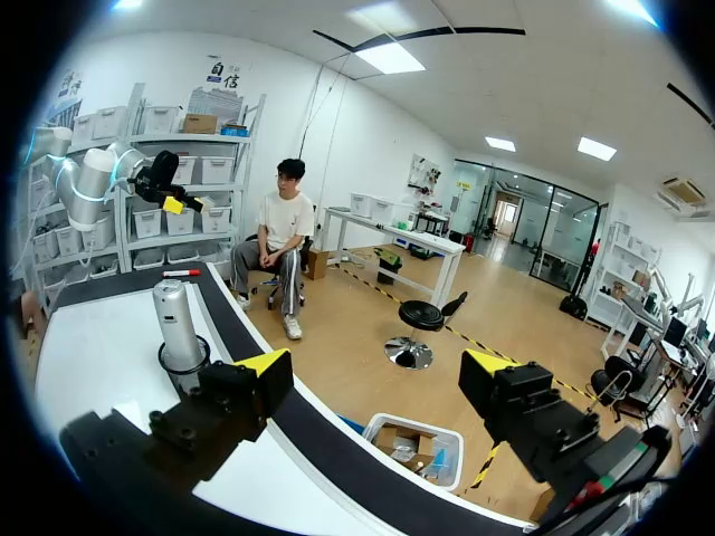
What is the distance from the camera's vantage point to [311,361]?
1449mm

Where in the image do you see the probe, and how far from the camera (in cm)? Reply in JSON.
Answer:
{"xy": [175, 318], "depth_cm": 20.9}

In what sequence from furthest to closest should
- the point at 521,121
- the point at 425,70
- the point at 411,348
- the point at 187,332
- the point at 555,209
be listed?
the point at 555,209
the point at 521,121
the point at 425,70
the point at 411,348
the point at 187,332

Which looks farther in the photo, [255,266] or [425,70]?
[425,70]

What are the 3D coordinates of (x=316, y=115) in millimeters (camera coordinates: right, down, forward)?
(-695, -1951, 2492)

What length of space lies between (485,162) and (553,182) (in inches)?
78.05

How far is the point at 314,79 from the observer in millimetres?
2207

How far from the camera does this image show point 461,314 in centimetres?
245.2

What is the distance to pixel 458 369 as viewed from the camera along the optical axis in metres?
1.580

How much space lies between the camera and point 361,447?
0.278 metres

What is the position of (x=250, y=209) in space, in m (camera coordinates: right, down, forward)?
(-1.354, -0.664, 2.346)

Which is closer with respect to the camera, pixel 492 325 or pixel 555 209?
pixel 492 325

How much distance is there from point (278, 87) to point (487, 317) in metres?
3.623

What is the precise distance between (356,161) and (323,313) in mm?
2386

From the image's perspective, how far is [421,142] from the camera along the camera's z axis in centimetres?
438.1

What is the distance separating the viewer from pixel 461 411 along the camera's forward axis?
1179mm

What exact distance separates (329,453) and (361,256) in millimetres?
3573

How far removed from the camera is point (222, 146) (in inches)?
65.87
